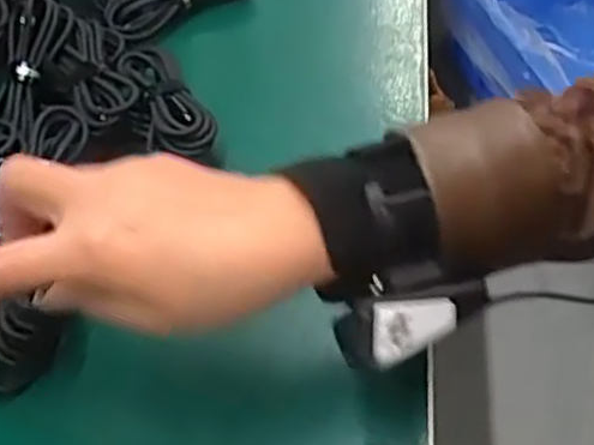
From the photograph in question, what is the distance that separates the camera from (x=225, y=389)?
1.493 feet

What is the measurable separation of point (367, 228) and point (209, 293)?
72mm

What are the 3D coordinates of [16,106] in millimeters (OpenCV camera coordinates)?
(-172, -75, 539)

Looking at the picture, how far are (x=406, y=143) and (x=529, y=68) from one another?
982 millimetres

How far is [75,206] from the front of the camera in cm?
33.6

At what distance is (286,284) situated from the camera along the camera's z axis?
0.336 meters

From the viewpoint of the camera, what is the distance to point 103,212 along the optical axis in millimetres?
332

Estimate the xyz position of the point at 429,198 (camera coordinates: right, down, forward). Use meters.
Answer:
(0.057, -0.010, 0.337)

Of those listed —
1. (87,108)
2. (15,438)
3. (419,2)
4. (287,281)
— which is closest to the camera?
(287,281)

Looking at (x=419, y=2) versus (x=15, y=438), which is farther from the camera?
(x=419, y=2)

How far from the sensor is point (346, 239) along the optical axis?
35.1cm

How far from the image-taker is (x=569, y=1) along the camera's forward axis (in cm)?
157.1

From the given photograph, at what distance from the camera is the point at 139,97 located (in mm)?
524

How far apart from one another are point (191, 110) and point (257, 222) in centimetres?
19.1

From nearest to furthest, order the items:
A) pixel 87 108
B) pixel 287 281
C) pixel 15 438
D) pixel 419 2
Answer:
pixel 287 281 → pixel 15 438 → pixel 87 108 → pixel 419 2

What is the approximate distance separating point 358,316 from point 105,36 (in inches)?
12.64

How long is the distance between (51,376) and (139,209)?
0.501 feet

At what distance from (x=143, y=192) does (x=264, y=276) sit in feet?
0.197

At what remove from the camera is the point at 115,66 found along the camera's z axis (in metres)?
0.551

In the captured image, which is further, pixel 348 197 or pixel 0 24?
pixel 0 24

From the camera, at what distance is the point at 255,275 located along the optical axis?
1.092 feet

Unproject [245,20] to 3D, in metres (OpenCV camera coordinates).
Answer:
(-0.037, -0.152, 0.607)

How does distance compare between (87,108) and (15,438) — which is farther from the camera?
(87,108)
